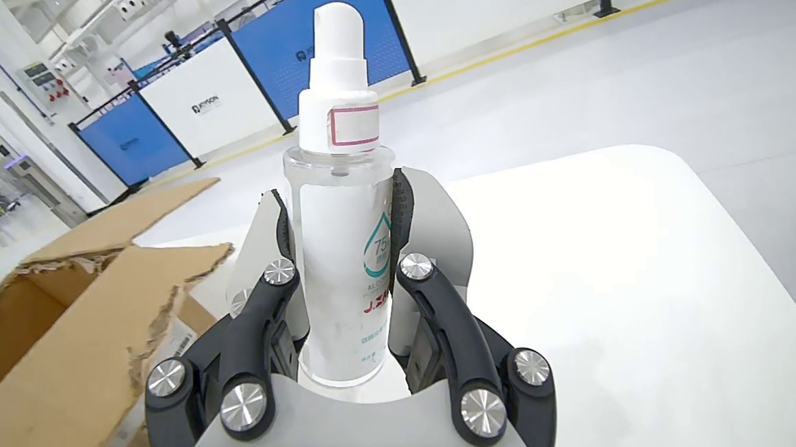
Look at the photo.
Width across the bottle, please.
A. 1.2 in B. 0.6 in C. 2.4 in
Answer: A. 1.2 in
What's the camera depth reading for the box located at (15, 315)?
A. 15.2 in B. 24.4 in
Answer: A. 15.2 in
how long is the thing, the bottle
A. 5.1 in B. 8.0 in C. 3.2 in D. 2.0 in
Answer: A. 5.1 in
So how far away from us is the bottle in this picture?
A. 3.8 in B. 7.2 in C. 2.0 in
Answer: A. 3.8 in
